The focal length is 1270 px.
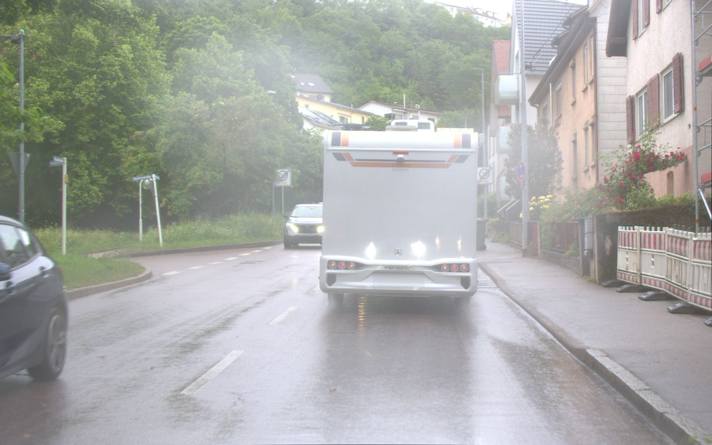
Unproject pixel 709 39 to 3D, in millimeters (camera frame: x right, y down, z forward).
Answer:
(7554, -3749, 26929)

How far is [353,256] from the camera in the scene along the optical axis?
17.6 meters

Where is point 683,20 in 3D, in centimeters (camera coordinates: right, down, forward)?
(753, -447, 2897)

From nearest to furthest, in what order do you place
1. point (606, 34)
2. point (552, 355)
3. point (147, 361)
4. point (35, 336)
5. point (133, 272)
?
point (35, 336)
point (147, 361)
point (552, 355)
point (133, 272)
point (606, 34)

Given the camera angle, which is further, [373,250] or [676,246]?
[676,246]

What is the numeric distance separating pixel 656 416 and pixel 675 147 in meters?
21.8

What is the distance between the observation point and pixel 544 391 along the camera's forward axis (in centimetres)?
1057

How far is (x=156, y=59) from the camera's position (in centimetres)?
6208

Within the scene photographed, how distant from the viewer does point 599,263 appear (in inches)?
1021

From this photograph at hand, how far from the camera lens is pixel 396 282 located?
1750 cm

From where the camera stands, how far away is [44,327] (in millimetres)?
10214

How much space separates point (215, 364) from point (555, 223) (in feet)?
75.3

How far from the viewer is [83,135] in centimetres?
6293

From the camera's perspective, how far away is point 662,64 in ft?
103

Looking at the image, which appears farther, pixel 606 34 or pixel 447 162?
pixel 606 34

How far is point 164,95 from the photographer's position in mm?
60747

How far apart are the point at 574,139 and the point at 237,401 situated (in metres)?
40.6

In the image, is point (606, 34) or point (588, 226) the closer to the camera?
point (588, 226)

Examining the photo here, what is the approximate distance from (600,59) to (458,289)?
26396 millimetres

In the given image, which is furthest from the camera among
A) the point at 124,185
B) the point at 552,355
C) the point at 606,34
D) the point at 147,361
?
the point at 124,185

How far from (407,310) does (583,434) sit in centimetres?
906

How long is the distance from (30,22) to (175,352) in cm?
661

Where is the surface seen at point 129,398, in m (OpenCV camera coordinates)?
(-1.74, 1.39, 9.83)
